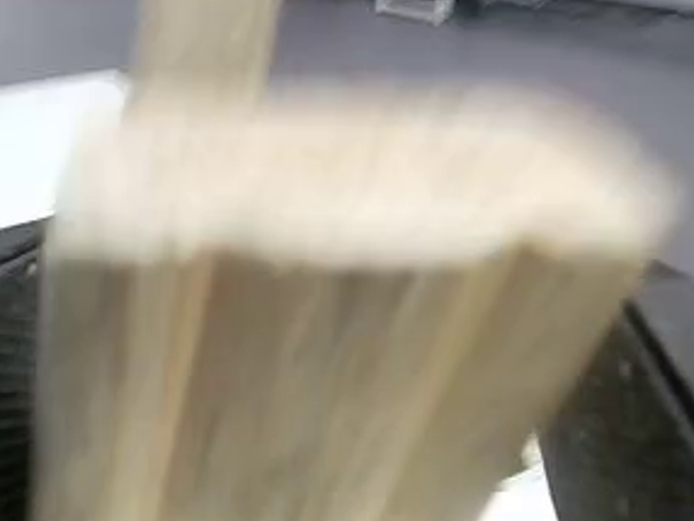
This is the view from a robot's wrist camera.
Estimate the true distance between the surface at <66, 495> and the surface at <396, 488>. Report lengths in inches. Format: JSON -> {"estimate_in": 1.2}
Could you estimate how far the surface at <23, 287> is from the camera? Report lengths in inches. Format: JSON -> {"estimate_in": 2.8}
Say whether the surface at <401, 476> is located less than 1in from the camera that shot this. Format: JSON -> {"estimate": false}
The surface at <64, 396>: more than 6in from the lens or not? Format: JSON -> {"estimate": false}
